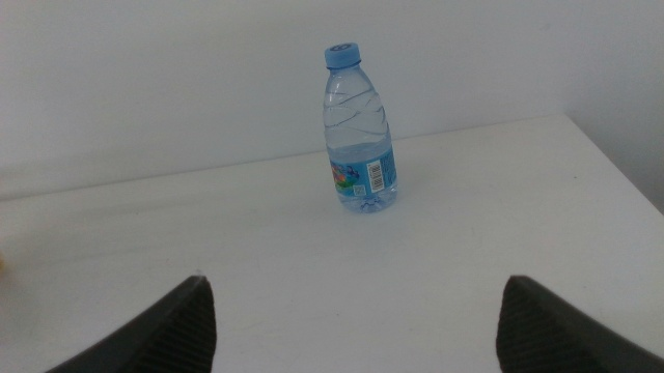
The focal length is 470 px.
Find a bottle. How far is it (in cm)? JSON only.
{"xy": [358, 139], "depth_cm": 45.3}
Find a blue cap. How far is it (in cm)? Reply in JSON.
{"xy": [342, 55], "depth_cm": 42.7}
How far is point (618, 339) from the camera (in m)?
0.085
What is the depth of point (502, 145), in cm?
56.5
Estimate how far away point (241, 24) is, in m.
0.572
